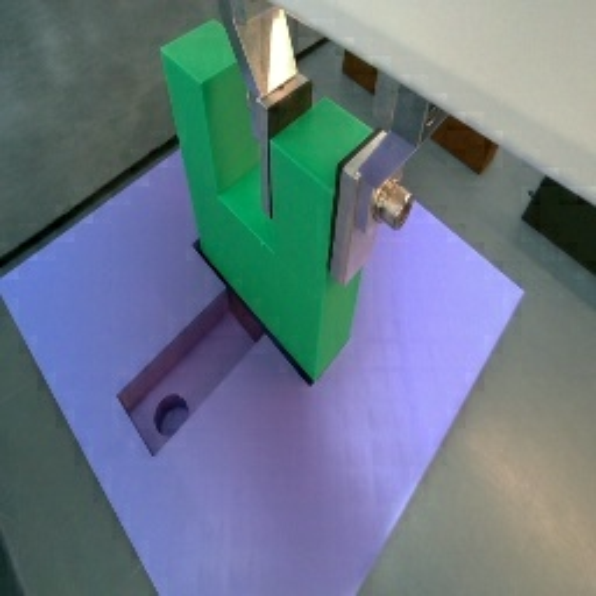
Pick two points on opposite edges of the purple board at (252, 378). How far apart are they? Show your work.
Real size ≈ 24.3 cm
Edges: (35, 256), (421, 473)
Size in pixels = √((421 - 35)² + (473 - 256)²) = 443 px
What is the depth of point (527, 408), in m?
0.252
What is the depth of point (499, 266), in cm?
30.6
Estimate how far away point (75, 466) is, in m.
0.226
